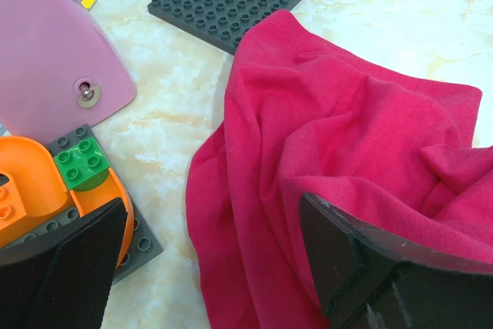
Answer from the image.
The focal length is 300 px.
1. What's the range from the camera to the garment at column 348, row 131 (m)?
The depth is 0.217 meters.
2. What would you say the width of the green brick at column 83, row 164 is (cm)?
Approximately 3.1 centimeters.
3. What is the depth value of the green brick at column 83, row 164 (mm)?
Estimated at 209 millimeters.
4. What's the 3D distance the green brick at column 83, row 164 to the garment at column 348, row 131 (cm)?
Close to 19.3 centimeters.
